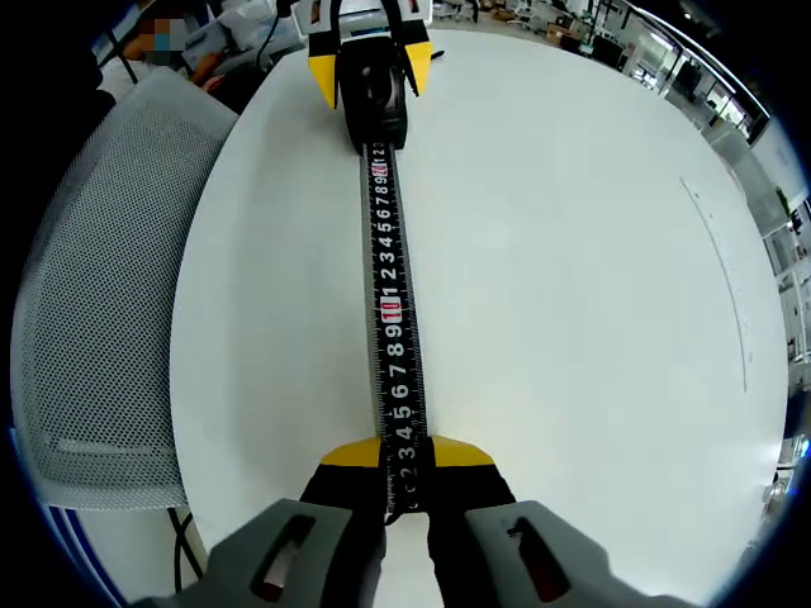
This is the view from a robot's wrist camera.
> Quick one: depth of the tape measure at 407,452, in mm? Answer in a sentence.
The z-distance from the camera to the tape measure at 407,452 is 109 mm.
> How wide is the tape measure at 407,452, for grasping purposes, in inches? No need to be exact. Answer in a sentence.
The width across the tape measure at 407,452 works out to 1 in.
